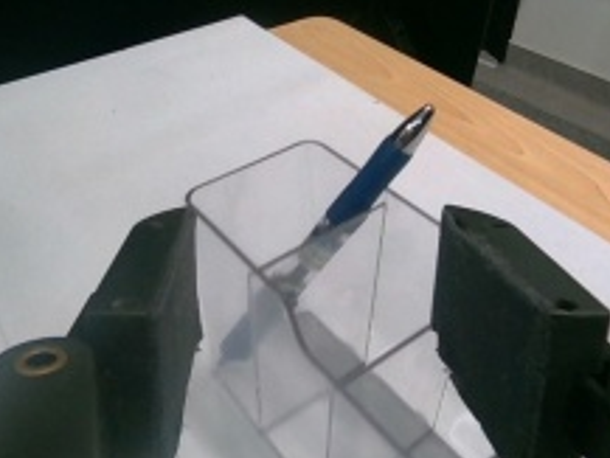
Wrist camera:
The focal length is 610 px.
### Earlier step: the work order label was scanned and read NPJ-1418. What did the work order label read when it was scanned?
The work order label read NPJ-1418.

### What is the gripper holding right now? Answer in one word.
Nothing

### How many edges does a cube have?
Twelve edges

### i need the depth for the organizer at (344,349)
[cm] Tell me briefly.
The depth of the organizer at (344,349) is 28.5 centimetres.

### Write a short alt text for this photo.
A blue pen leans in a clear divided container between two dark gripper fingers.

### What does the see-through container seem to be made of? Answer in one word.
Plastic

